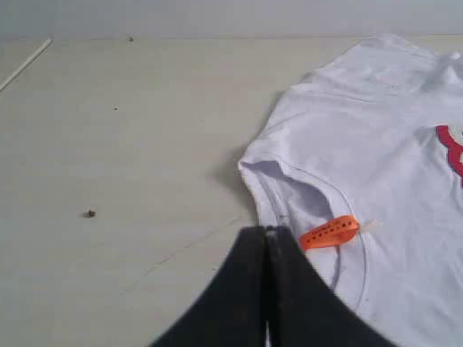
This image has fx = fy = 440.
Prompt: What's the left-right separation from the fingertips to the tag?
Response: 5.1 cm to the right.

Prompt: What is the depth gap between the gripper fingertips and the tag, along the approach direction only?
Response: 18.2 cm.

